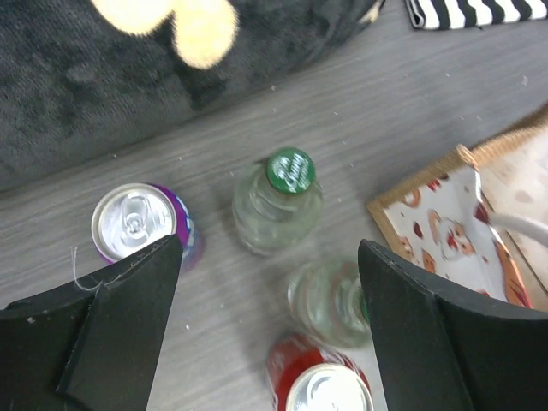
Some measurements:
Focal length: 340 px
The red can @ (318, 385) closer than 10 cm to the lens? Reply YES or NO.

NO

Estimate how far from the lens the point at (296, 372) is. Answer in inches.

The depth is 8.3 in.

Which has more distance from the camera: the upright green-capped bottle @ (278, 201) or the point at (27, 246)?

That would be the point at (27, 246).

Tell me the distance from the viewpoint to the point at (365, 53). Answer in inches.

I'd estimate 15.7 in.

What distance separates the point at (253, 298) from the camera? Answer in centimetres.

It's 32.3 cm away.

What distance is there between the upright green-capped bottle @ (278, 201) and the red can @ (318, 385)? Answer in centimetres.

Somewhere around 11.5 cm.

